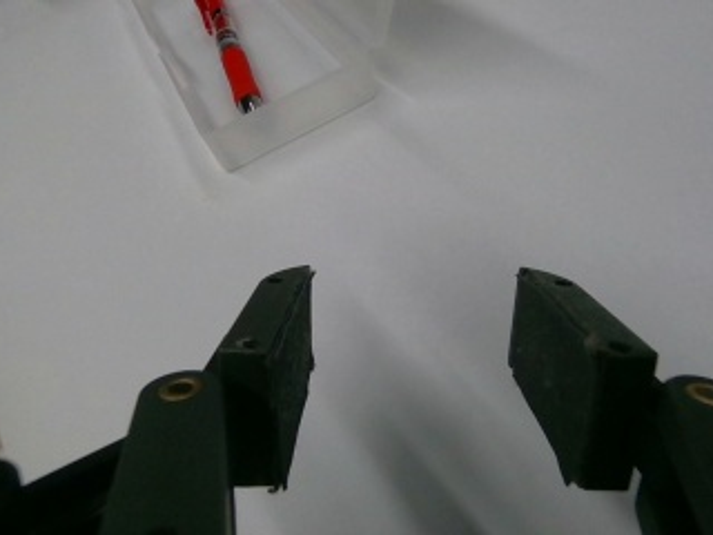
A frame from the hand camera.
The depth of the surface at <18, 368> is 162 millimeters.
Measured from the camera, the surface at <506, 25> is 208 millimeters away.
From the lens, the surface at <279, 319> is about 80 millimeters away.
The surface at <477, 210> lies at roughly 157 millimeters from the camera.
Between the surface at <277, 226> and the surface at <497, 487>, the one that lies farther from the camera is the surface at <277, 226>.
